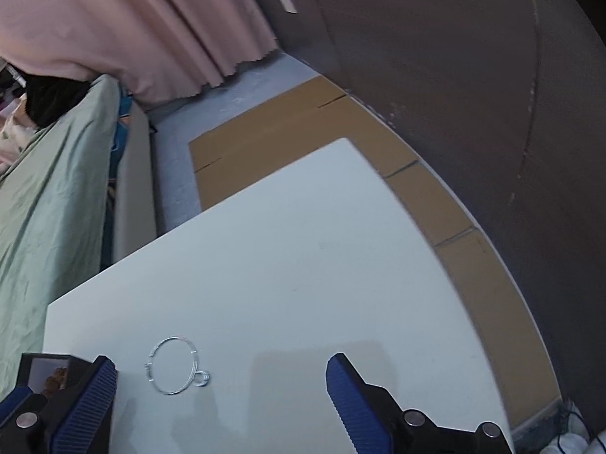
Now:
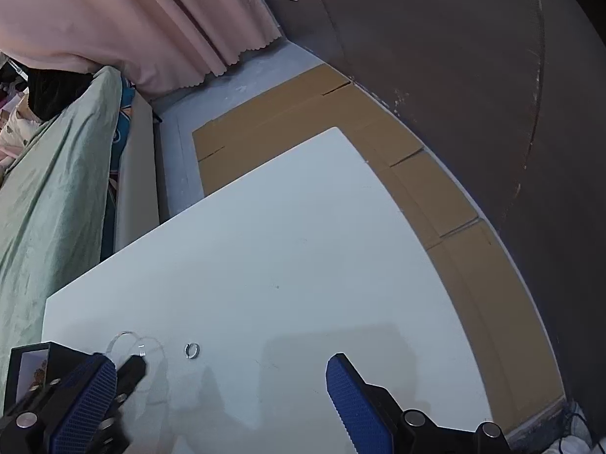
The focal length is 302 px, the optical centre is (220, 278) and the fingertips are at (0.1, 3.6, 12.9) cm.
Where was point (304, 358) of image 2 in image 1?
[313, 363]
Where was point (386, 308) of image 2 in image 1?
[397, 312]
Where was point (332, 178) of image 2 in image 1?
[344, 186]
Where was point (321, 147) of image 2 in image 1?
[330, 157]
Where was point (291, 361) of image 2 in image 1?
[300, 366]
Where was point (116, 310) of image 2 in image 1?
[120, 316]
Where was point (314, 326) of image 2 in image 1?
[324, 332]
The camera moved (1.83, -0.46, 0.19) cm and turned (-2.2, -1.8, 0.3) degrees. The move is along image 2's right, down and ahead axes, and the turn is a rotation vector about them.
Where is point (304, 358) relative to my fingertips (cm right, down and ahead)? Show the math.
Same point in image 1: (313, 363)
Lens distortion: too large to triangulate
Depth: about 18.7 cm
Right of the camera: about 5.5 cm
Down from the camera: about 5.2 cm
Offset = (right, down, depth) - fingertips = (5.5, 5.2, 18.7) - (0.1, 3.6, 12.9) = (5.4, 1.6, 5.8) cm
Between the fingers? no
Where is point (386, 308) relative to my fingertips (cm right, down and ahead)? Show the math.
Same point in image 1: (397, 312)
Lens distortion: too large to triangulate
Depth: about 16.8 cm
Right of the camera: about 10.4 cm
Down from the camera: about 1.9 cm
Offset = (right, down, depth) - fingertips = (10.4, 1.9, 16.8) - (0.1, 3.6, 12.9) = (10.3, -1.7, 3.9) cm
Between the fingers? no
